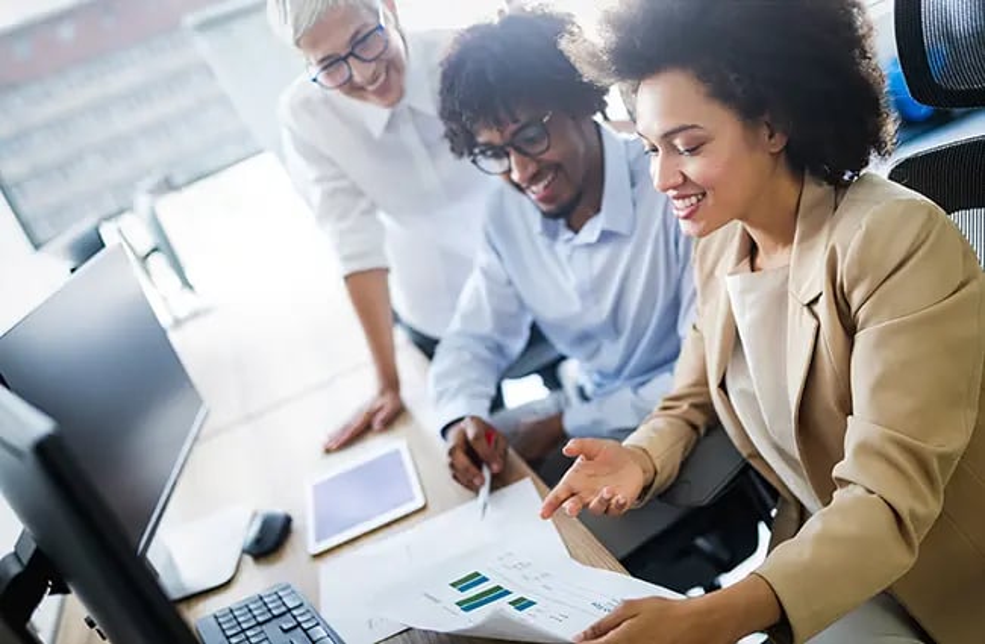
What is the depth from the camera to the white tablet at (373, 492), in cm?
128.4
